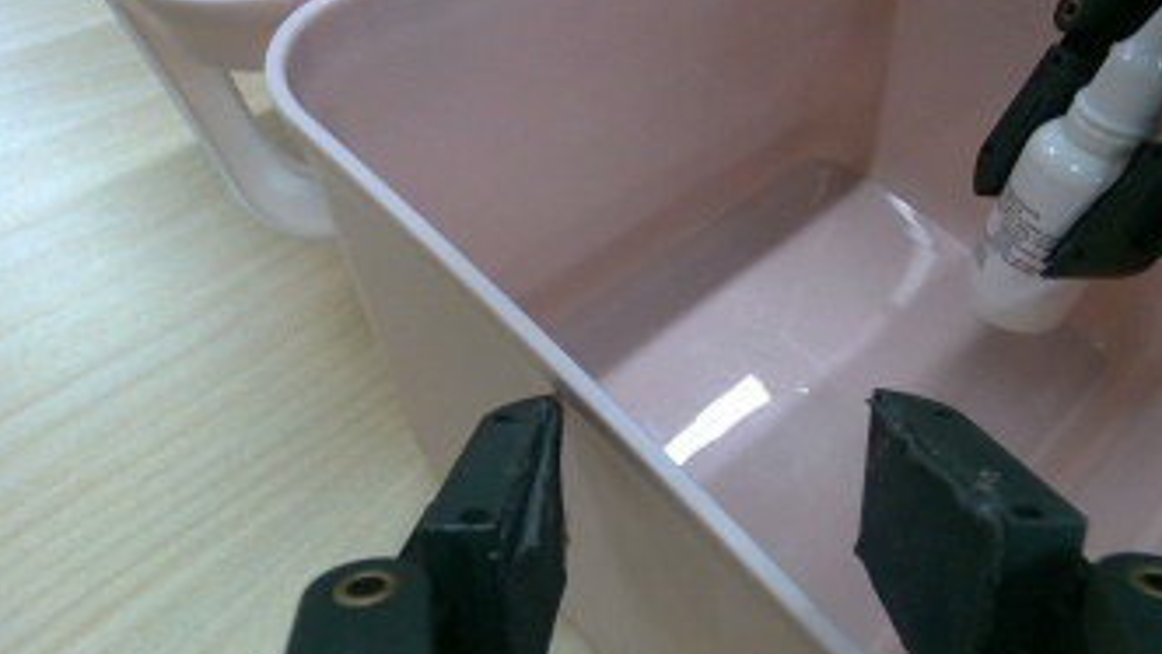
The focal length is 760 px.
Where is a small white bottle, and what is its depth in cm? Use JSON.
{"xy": [1079, 148], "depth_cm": 17.7}
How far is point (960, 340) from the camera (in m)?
0.27
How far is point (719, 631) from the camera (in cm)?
10.0
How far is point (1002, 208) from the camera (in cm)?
20.2
